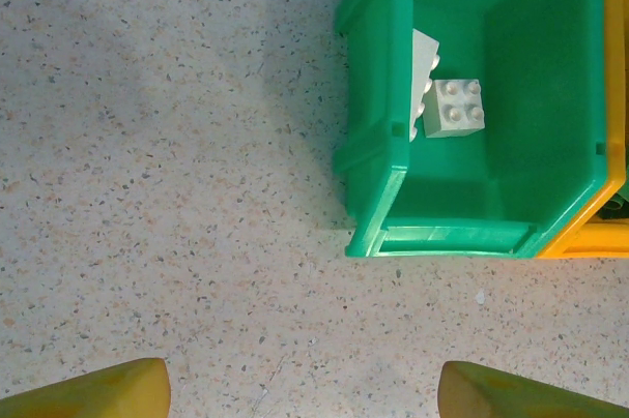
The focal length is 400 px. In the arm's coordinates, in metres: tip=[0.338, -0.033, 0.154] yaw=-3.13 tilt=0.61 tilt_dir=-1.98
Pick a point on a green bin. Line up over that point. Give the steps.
Green bin: pixel (496, 190)
Where the gripper would land: (234, 313)
Gap right in the image: about 0.172 m
Gap up in the image: about 0.077 m
Image right, in the arm's axes = (cos(yaw), sin(yaw)) = (cos(-3.13), sin(-3.13)) = (-1.000, -0.012)
Image up, in the arm's axes = (-sin(yaw), cos(yaw)) = (0.012, -1.000)
Move = gap right * image right + gap up * image up = 0.172 * (-1.000, -0.012) + 0.077 * (0.012, -1.000) = (-0.171, -0.079) m
Goal = tip + move = (0.338, -0.033) + (-0.171, -0.079) = (0.167, -0.112) m
Length of the move = sqrt((-0.171)^2 + (-0.079)^2) = 0.188 m
Already lined up (within 0.02 m)? 0.188 >= 0.02, so no
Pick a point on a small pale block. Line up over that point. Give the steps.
Small pale block: pixel (453, 100)
Where the gripper would land: (234, 313)
Gap right in the image: about 0.129 m
Gap up in the image: about 0.129 m
Image right, in the arm's axes = (cos(yaw), sin(yaw)) = (cos(-3.13), sin(-3.13)) = (-1.000, -0.012)
Image up, in the arm's axes = (-sin(yaw), cos(yaw)) = (0.012, -1.000)
Move = gap right * image right + gap up * image up = 0.129 * (-1.000, -0.012) + 0.129 * (0.012, -1.000) = (-0.127, -0.131) m
Goal = tip + move = (0.338, -0.033) + (-0.127, -0.131) = (0.211, -0.164) m
Length of the move = sqrt((-0.127)^2 + (-0.131)^2) = 0.182 m
Already lined up (within 0.02 m)? 0.182 >= 0.02, so no
